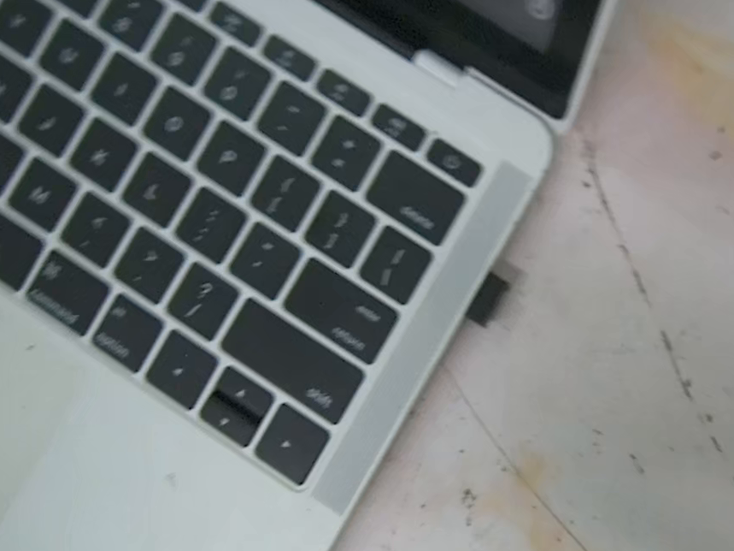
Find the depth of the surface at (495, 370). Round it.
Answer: Estimated at 17 centimeters.
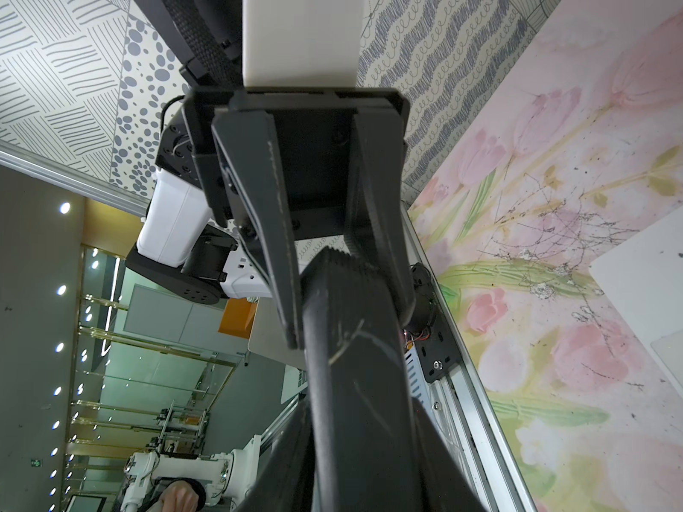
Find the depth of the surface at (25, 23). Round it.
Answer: Estimated at 47 centimeters.
